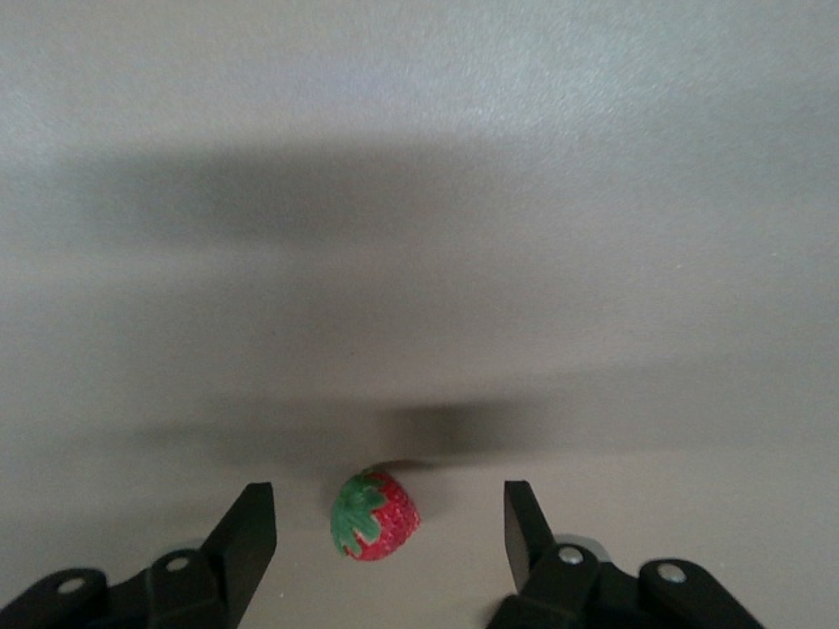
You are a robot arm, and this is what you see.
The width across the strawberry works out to 32 mm.
